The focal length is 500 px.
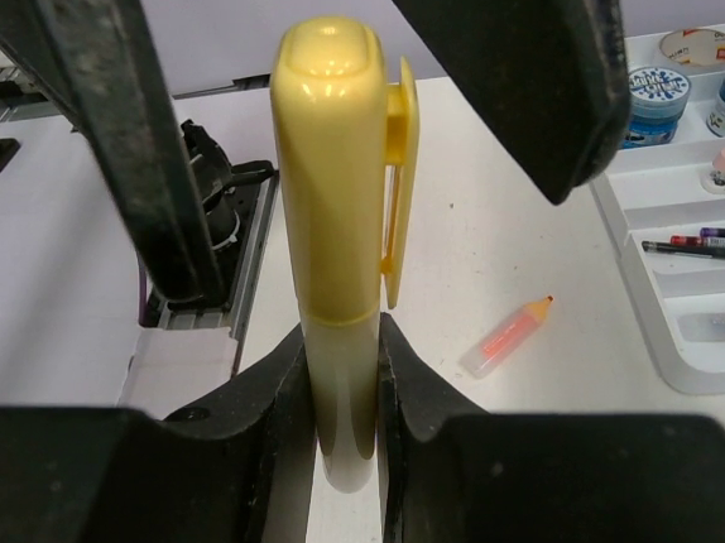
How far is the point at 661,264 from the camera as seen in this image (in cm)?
44.5

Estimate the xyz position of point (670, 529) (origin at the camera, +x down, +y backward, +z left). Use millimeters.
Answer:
(16, -30, -19)

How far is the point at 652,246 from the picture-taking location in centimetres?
45.2

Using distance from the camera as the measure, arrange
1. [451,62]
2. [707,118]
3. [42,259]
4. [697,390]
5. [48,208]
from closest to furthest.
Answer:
[451,62], [697,390], [707,118], [42,259], [48,208]

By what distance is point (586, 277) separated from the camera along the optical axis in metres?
0.458

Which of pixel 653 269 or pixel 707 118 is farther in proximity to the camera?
pixel 707 118

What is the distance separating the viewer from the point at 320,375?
9.7 centimetres

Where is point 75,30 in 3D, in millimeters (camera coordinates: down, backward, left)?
(-20, -41, 24)

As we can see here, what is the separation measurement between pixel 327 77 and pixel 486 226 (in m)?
0.481

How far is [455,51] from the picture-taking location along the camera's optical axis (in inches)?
3.16

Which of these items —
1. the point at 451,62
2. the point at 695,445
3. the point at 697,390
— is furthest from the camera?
the point at 697,390

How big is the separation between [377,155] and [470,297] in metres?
0.420

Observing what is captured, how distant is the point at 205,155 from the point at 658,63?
0.535 m

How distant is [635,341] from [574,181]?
40.9cm

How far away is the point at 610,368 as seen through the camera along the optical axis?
40.3 cm

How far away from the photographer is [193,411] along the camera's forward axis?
0.077 m

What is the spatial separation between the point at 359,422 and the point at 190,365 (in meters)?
0.409

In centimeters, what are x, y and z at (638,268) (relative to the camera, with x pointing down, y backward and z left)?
(-0.3, -41.9, -23.8)

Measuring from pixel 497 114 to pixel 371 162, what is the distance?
1.01 inches

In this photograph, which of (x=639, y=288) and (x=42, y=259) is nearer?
(x=639, y=288)

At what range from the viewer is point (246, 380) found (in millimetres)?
93

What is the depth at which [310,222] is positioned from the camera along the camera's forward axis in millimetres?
67

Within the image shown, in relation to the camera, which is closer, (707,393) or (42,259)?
(707,393)
